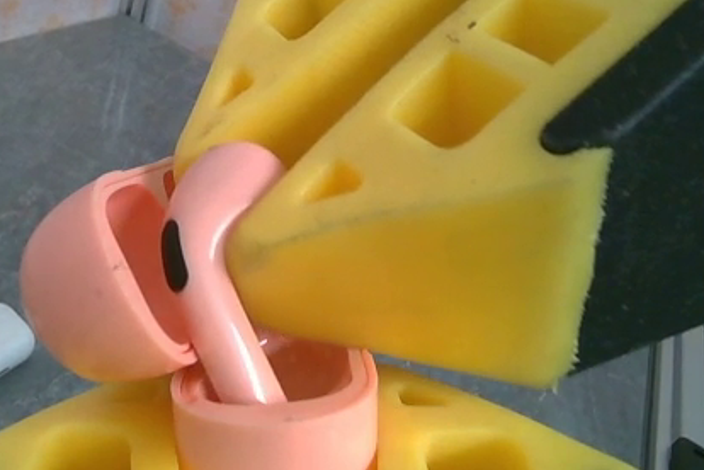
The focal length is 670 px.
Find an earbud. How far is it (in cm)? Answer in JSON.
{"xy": [216, 254], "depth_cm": 6.9}
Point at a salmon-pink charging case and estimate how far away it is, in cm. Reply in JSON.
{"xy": [278, 465], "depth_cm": 5.9}
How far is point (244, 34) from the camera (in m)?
0.091
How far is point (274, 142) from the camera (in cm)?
8.2
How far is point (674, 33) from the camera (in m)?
0.058
